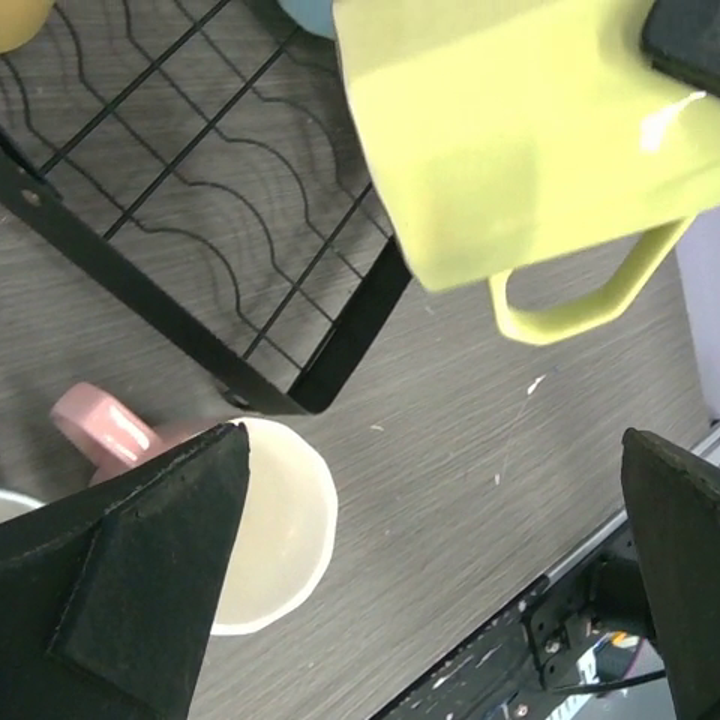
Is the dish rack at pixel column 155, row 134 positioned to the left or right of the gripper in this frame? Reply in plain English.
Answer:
I'd say left.
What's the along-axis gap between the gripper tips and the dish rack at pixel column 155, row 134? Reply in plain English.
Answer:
Looks like 8.6 in.
